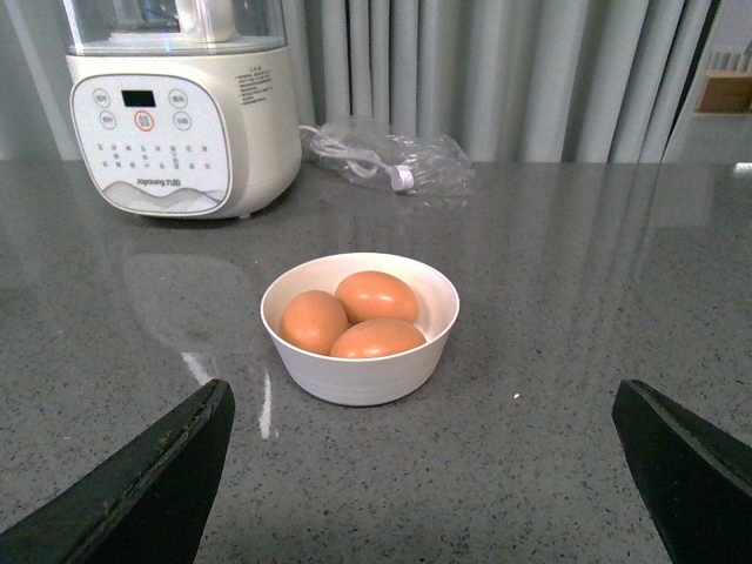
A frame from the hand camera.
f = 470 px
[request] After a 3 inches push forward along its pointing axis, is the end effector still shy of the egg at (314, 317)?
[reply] Yes.
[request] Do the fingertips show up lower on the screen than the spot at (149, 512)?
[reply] No.
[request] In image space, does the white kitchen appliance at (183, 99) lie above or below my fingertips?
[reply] Above.
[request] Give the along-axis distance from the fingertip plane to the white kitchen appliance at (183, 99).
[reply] 13.8 inches.
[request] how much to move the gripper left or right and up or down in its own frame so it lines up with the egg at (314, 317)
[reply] Left 1.8 inches, down 3.2 inches.
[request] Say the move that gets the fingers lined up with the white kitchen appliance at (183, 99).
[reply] Left 6.9 inches, up 0.4 inches.
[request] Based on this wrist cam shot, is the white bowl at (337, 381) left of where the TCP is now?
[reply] Yes.
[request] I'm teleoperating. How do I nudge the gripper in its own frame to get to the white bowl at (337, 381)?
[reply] Left 1.1 inches, down 3.7 inches, forward 4.3 inches.
